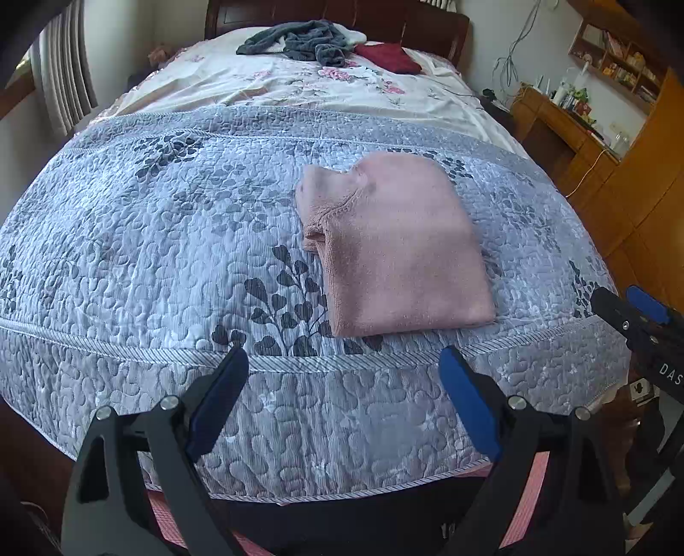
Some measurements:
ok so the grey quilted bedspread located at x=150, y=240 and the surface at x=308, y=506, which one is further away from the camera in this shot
grey quilted bedspread located at x=150, y=240
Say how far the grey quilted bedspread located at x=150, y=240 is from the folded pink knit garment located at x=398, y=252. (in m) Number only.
0.336
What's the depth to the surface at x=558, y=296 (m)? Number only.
0.369
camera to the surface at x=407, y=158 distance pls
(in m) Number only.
0.371
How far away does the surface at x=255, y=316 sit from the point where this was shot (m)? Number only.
0.280
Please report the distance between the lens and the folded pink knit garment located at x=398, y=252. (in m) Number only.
0.296
